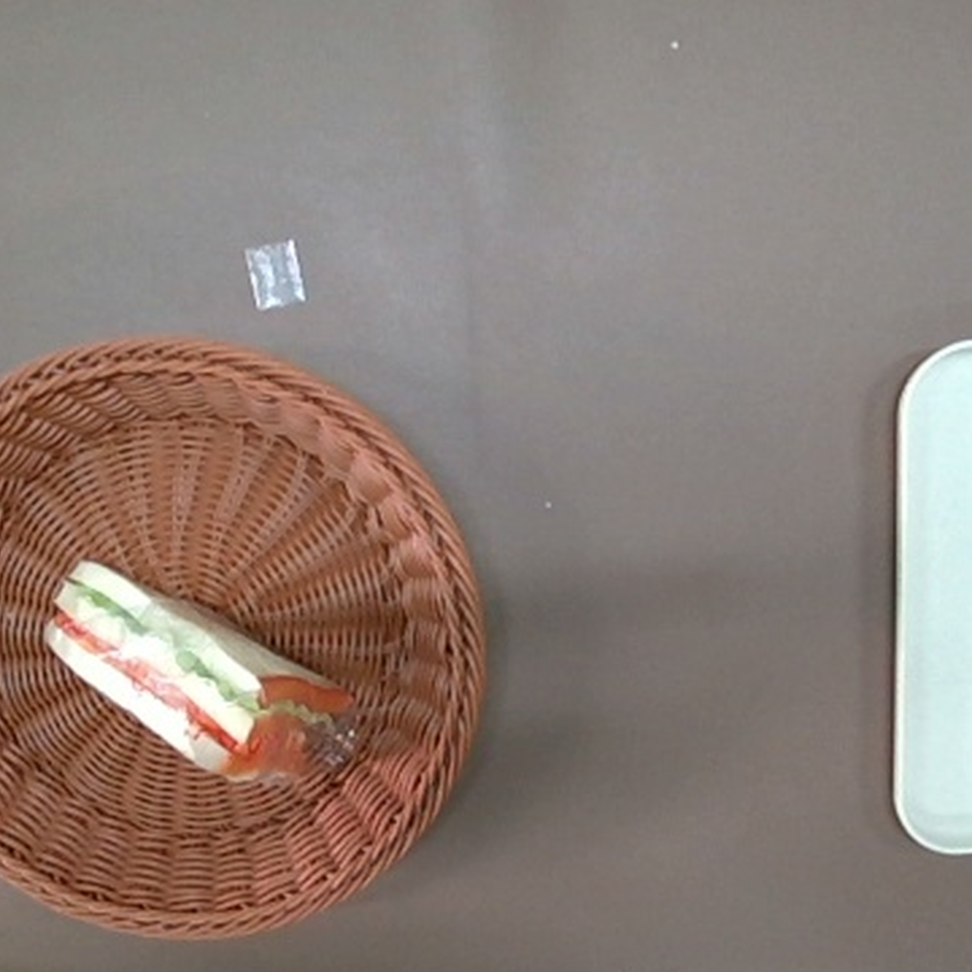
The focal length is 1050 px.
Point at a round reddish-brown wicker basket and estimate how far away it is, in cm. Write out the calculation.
Position in the image: (220, 476)
Endpoints: (127, 930), (225, 347)
Apparent span = sqrt((225 - 127)**2 + (930 - 347)**2) = 591 px
True span ~ 29.0 cm
Depth = focal length * true span / apparent span = 1050 * 29.0 / 591 = 51.5 cm
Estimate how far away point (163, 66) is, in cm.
49.8
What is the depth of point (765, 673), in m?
0.545
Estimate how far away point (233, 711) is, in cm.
43.3
